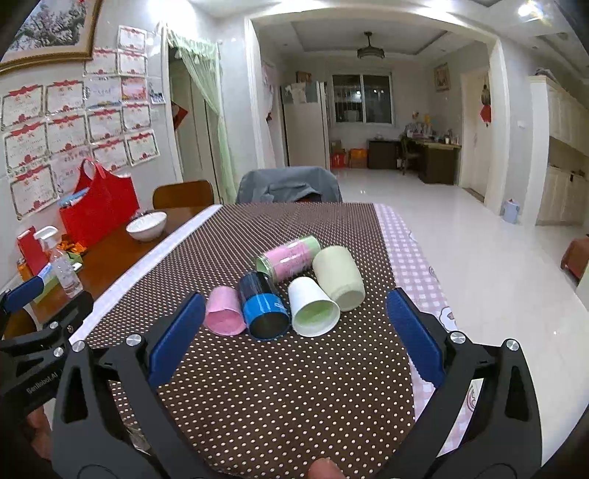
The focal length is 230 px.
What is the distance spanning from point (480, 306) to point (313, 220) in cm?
133.8

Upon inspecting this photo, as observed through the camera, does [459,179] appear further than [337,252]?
Yes

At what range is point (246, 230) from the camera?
0.69 m

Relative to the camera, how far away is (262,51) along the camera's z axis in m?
2.33

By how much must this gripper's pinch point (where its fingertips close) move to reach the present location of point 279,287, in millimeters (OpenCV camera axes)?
(-33, 81, 315)

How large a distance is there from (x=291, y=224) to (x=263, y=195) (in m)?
0.44

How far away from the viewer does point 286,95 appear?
343.8 cm

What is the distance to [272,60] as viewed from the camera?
286.3cm

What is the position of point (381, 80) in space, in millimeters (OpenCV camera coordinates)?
(1861, -3195, 3959)

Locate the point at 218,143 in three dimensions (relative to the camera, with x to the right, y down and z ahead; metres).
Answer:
(-0.853, -0.938, 2.320)

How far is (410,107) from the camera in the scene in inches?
157.91

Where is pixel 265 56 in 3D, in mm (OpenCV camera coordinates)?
(-418, -2352, 2478)

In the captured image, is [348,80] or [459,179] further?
[348,80]

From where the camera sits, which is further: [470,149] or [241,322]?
[470,149]

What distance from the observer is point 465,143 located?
2831mm

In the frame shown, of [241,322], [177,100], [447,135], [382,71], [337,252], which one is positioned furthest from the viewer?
[382,71]

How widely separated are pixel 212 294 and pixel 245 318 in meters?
0.08

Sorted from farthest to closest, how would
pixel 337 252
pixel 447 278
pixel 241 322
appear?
pixel 447 278, pixel 337 252, pixel 241 322

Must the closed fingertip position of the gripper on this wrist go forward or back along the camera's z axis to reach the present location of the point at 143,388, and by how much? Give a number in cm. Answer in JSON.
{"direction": "back", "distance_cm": 8.6}

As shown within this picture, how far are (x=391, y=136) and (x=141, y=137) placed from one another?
186.82 inches

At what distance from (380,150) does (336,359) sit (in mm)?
4732

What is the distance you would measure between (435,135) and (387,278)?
4754 millimetres

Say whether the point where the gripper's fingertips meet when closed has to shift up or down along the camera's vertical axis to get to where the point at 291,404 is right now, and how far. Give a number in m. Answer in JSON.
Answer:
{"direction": "down", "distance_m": 0.185}

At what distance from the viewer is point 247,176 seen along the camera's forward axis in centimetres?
112.9

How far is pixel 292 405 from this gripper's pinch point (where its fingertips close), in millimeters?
208

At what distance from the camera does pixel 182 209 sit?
0.95 m

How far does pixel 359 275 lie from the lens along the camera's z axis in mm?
365
